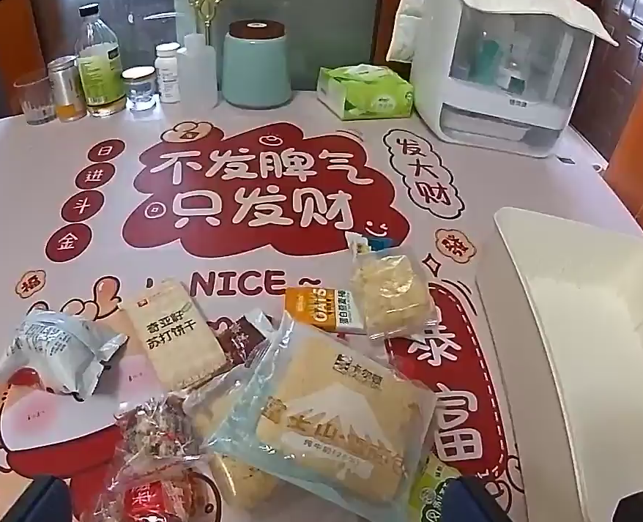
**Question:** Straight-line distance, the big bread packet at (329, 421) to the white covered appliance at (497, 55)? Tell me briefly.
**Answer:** Close to 0.565 meters.

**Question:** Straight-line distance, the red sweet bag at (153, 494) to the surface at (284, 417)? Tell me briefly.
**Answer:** Close to 0.098 meters.

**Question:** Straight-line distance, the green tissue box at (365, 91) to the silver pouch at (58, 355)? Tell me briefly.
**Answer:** Close to 0.553 meters.

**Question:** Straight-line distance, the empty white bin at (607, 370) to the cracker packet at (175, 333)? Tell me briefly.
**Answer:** Close to 0.423 meters.

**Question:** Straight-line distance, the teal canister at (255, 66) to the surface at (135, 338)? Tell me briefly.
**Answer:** Close to 0.453 meters.

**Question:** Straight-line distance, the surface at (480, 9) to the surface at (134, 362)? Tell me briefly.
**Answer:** Close to 0.566 meters.

